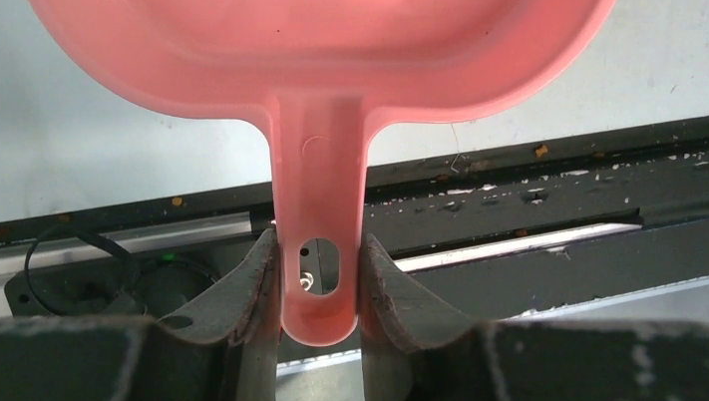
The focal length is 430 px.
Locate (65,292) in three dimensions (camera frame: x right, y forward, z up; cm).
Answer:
(-18.9, 26.9, -6.0)

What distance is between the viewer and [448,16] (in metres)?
0.124

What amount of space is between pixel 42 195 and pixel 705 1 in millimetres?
481

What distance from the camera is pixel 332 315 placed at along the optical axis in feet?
0.465

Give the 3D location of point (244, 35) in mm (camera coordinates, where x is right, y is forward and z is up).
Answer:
(-33, 126, 50)

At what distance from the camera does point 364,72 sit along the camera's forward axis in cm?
12.4

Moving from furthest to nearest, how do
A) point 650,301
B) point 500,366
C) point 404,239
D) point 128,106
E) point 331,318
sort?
1. point 650,301
2. point 404,239
3. point 128,106
4. point 331,318
5. point 500,366

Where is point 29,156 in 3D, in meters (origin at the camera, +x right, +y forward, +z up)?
(-0.196, 0.245, 0.027)

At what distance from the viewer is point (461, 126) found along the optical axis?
1.012ft

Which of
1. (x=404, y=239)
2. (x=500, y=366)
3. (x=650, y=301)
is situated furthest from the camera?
(x=650, y=301)

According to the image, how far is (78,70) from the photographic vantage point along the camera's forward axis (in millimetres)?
238

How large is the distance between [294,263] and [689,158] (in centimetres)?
37.7

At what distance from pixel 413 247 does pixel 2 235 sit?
0.909ft

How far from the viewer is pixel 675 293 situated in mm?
408

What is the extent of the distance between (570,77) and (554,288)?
6.74 inches

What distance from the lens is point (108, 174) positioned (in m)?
0.260

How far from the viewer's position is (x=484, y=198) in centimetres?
32.9

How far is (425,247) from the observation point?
1.091 ft

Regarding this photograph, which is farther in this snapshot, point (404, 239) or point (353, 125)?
point (404, 239)

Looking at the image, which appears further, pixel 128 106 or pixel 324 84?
pixel 128 106

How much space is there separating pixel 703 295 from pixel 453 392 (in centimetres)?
49.1

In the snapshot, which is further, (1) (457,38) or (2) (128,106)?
(2) (128,106)

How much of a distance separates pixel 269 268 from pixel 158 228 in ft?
0.661
